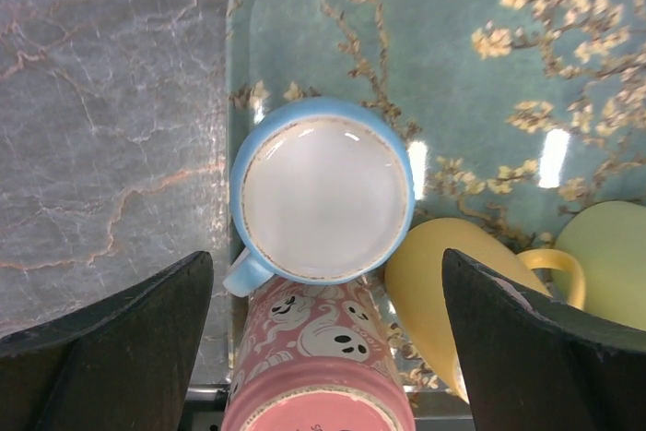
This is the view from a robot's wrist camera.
Query: If you faced the camera, which of your ears, left or right, would be nearer to the green mug at <642, 250>?
Result: left
Query: Rotate this image 180 degrees: would the blue-white mug at <320, 176> then appear lower than the green mug at <642, 250>?
Result: yes
Query: Scanning the image from left to right, is the green mug at <642, 250> passed before the blue-white mug at <320, 176>?
Result: no
